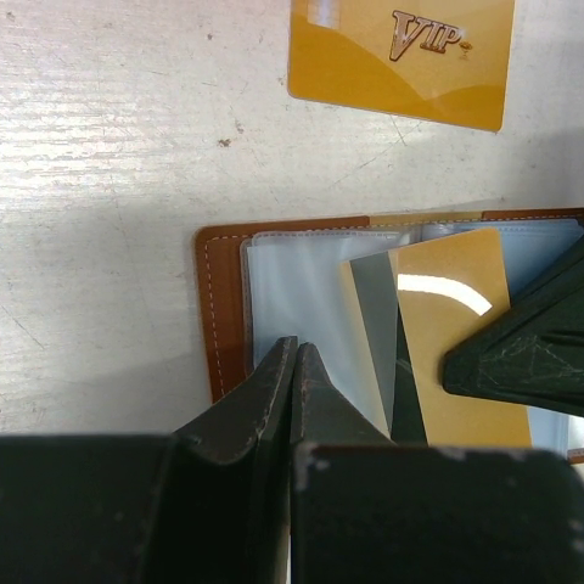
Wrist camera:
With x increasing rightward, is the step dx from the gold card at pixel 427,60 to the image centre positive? no
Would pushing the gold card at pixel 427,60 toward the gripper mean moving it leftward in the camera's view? yes
